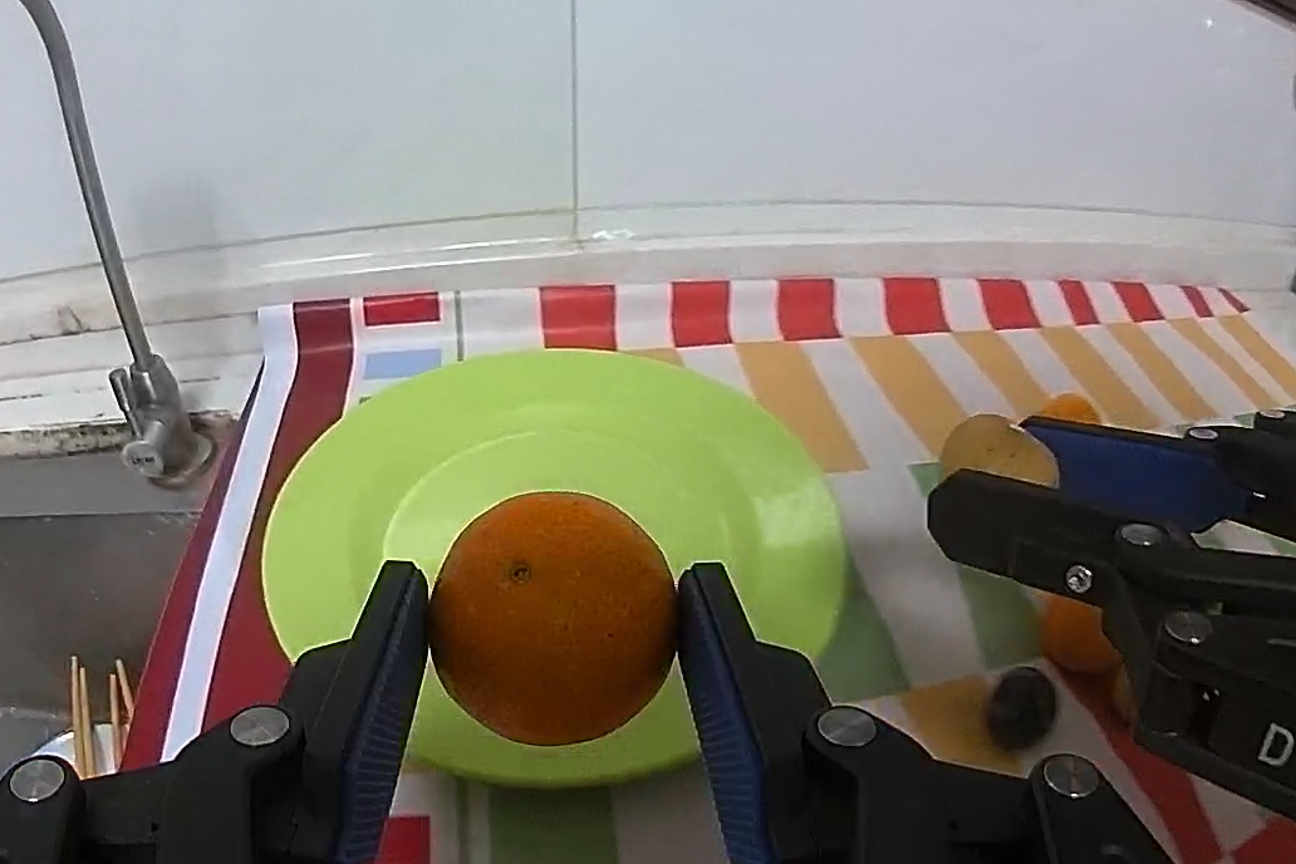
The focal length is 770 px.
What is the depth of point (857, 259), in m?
0.429
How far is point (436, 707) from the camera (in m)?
0.222
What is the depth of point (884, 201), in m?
0.427
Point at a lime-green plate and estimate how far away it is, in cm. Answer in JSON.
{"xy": [647, 436], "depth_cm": 33.6}
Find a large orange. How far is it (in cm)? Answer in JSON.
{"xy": [556, 607], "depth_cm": 10.5}
